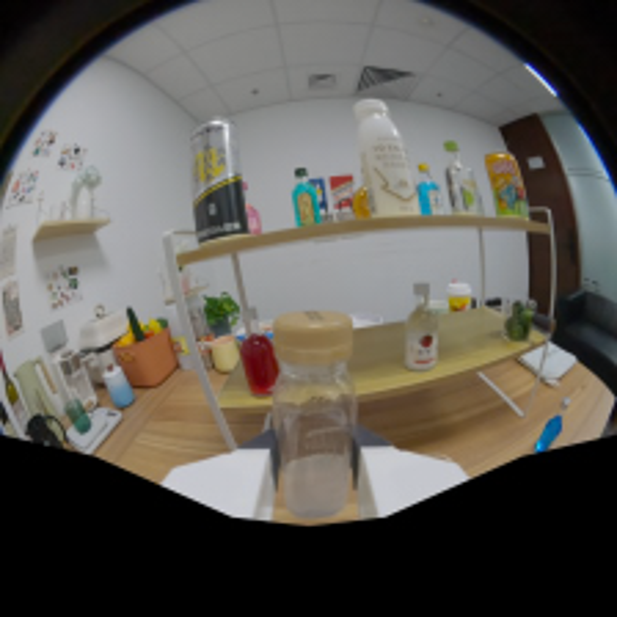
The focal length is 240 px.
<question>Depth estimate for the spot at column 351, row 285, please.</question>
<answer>It's roughly 81.8 in from the lens.</answer>
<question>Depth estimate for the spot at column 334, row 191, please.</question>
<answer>It's roughly 72.7 in from the lens.</answer>
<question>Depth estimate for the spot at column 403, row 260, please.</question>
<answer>It's roughly 79.1 in from the lens.</answer>
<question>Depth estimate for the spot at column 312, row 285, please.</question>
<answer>It's roughly 82.0 in from the lens.</answer>
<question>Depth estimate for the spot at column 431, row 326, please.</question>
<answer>It's roughly 9.2 in from the lens.</answer>
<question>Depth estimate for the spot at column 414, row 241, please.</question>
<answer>It's roughly 77.2 in from the lens.</answer>
